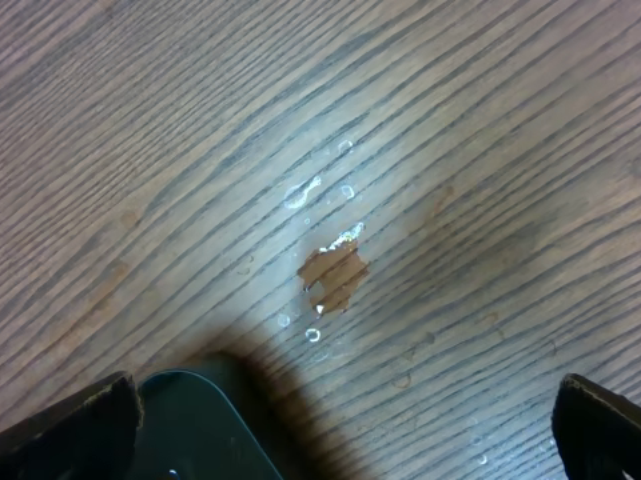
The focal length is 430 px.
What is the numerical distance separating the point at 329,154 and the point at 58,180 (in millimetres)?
143

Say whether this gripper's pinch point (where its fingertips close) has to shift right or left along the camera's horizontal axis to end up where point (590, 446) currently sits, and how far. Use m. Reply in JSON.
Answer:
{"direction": "right", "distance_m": 0.046}

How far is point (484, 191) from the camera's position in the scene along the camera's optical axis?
198mm

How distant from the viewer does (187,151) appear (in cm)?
22.0

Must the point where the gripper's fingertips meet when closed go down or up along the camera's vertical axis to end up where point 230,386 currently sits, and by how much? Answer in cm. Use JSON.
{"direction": "down", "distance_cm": 3.1}

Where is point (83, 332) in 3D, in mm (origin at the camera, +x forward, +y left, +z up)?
(238, 126, -50)

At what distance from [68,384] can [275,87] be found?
0.19 metres

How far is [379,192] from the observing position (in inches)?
8.12

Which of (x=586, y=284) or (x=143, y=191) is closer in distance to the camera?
(x=586, y=284)

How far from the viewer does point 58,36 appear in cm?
22.5

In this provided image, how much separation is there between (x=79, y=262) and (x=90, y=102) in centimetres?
8.3

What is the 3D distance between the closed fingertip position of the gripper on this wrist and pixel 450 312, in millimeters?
125

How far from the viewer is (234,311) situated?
0.22m

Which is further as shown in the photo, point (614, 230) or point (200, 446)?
point (200, 446)

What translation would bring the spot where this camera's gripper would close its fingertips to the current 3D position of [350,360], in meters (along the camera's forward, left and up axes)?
(0.121, -0.010, -0.026)

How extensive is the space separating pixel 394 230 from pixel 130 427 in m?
0.14

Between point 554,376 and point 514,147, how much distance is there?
111mm

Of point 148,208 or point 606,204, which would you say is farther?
point 148,208

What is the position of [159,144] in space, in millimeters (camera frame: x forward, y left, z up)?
(222, 81, 48)

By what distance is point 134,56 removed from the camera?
0.721 feet

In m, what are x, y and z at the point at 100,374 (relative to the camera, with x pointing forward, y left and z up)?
(0.238, 0.118, -0.072)

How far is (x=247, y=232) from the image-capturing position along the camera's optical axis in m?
0.22

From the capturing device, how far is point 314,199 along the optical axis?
21.2 cm

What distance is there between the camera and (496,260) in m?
0.20
